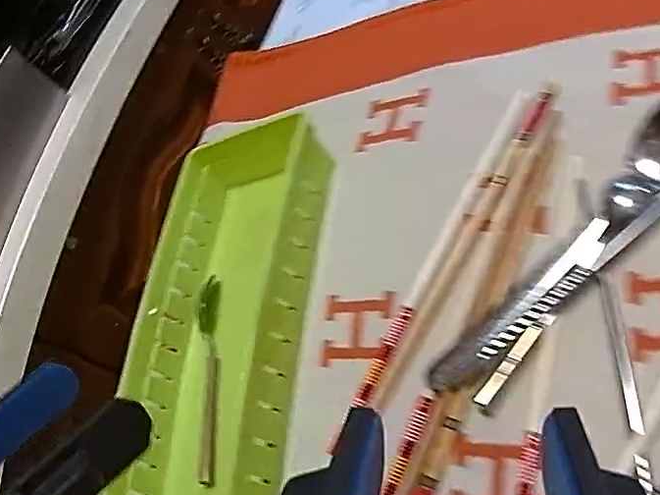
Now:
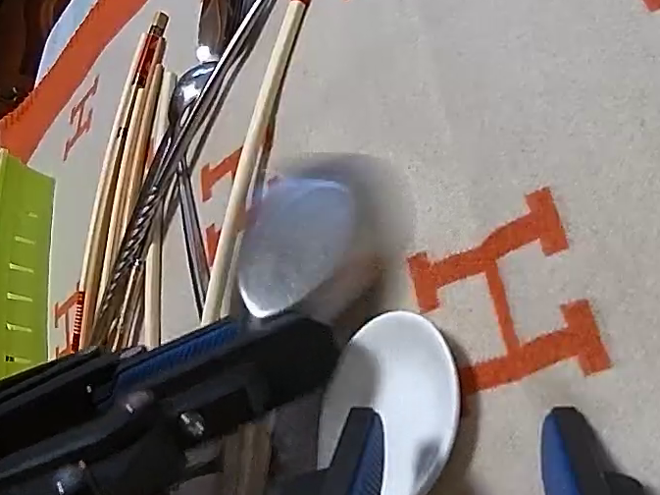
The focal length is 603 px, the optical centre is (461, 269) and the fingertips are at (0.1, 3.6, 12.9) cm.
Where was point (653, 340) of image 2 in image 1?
out of view
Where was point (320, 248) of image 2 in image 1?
out of view
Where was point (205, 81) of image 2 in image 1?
[649, 201]
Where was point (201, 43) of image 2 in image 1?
[638, 157]
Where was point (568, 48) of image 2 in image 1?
out of view
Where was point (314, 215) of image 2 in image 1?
out of view
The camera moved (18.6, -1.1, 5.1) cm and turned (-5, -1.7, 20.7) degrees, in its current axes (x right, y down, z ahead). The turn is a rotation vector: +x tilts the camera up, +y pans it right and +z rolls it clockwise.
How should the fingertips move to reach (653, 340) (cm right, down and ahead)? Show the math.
Match in image 1: out of view, so can't triangulate
Depth ~ 12.0 cm
Right of the camera ~ 4.0 cm
Down from the camera ~ 1.5 cm
From the fingertips = (right, down, depth) - fingertips = (4.0, 1.5, 12.0) - (0.1, 3.6, 12.9) = (3.9, -2.1, -0.9) cm
Is that point where the fingertips would close? no
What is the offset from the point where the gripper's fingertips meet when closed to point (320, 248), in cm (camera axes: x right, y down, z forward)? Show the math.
Match in image 1: out of view, so can't triangulate
Depth ~ 14.5 cm
Right of the camera = (x - centre x) * depth / focal length = (320 - 461) * 14.5 / 603 = -3.4 cm
Down from the camera = (y - centre y) * depth / focal length = (248 - 269) * 14.5 / 603 = -0.5 cm
From the fingertips = (right, down, depth) - fingertips = (-3.4, -0.5, 14.5) - (0.1, 3.6, 12.9) = (-3.5, -4.1, 1.6) cm
Is that point where the fingertips would close? no
